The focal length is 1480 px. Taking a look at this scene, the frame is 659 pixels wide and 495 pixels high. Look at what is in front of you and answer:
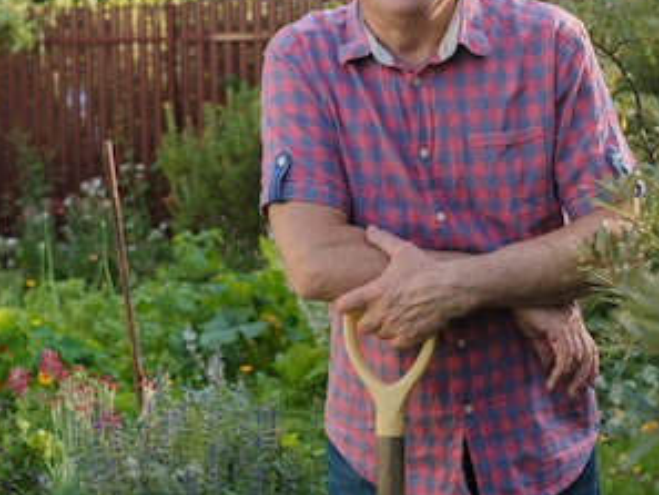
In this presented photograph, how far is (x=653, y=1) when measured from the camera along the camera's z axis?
147 inches

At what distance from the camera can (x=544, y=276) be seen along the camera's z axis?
83.5 inches

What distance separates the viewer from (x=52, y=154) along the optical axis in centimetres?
1073

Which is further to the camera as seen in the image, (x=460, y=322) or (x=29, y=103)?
(x=29, y=103)

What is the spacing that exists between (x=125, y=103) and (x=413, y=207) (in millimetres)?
8547

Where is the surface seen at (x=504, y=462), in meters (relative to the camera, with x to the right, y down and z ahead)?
(0.27, 0.33, 2.25)

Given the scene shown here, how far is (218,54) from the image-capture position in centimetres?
1029

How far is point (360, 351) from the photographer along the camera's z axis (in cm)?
232

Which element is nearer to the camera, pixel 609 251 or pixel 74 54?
pixel 609 251

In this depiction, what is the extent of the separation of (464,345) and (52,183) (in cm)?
880

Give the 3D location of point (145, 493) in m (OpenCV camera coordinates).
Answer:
(-0.48, 0.64, 3.85)

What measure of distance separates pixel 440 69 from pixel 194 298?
13.9 ft

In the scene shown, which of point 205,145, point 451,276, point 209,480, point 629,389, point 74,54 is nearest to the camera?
point 451,276

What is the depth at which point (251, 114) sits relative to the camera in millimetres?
9158

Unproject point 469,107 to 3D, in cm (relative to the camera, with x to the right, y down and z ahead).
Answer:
(21, -21, 225)

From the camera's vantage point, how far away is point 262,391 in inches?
215

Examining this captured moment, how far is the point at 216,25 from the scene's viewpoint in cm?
1029

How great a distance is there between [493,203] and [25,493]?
2221 mm

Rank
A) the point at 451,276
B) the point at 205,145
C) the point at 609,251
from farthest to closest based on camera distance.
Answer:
the point at 205,145, the point at 451,276, the point at 609,251

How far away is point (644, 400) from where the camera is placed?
1.24m

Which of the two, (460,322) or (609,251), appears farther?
(460,322)

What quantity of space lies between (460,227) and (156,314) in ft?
14.0

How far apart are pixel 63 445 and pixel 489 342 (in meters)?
1.99
